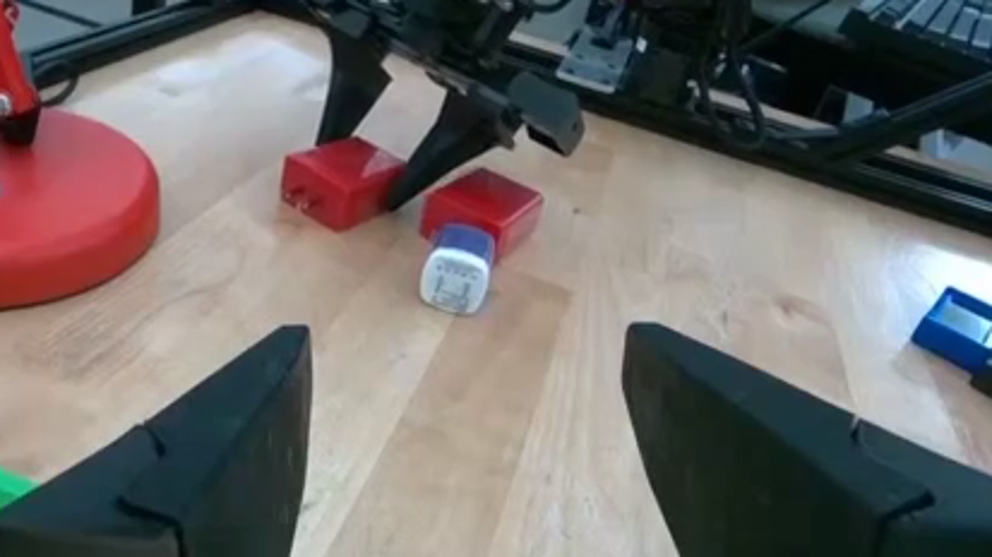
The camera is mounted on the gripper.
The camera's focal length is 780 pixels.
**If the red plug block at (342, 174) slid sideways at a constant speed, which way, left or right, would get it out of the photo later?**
Right

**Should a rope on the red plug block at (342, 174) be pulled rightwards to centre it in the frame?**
Yes

